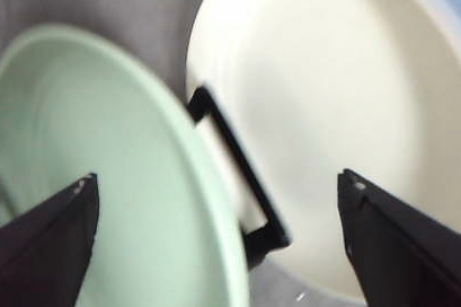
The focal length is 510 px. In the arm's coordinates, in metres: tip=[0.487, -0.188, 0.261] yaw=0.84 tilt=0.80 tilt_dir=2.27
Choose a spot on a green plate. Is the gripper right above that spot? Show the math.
Green plate: pixel (77, 107)
Going straight down, the gripper lands at: (185, 261)
Gap right in the picture ≈ -0.059 m
Gap up in the picture ≈ 0.080 m
Picture right, in the arm's axes = (cos(yaw), sin(yaw)) = (cos(0.84), sin(0.84)) = (0.667, 0.745)
Picture up, in the arm's axes = (-sin(yaw), cos(yaw)) = (-0.745, 0.667)
Move = gap right × picture right + gap up × picture up = -0.059 × (0.667, 0.745) + 0.080 × (-0.745, 0.667) = (-0.099, 0.009) m
New position = tip + move = (0.487, -0.188) + (-0.099, 0.009) = (0.388, -0.179) m
Length of the move = √((-0.099)² + 0.009²) = 0.099 m
Lined up (within 0.02 m)? 0.099 ≥ 0.02, so no
